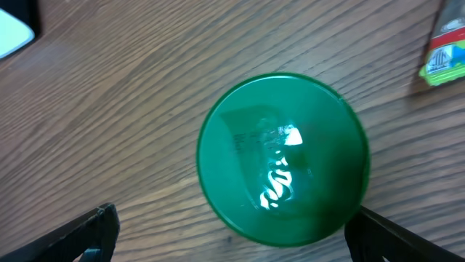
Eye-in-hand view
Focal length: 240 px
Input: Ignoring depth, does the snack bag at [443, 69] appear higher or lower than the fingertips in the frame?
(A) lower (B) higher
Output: (B)
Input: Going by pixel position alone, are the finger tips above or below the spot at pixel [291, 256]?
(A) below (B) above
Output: (B)
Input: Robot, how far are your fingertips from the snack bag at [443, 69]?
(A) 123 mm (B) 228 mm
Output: (A)
